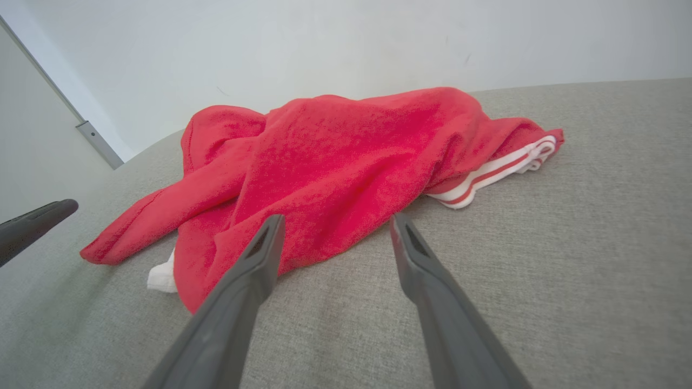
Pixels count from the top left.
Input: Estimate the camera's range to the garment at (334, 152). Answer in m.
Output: 0.183 meters.
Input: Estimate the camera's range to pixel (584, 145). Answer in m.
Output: 0.184 meters.
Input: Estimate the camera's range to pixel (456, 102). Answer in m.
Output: 0.169 meters.
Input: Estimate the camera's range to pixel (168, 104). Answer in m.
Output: 0.746 meters.
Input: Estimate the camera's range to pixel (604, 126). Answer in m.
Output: 0.196 meters.
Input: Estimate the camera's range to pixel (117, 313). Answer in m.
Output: 0.188 meters.
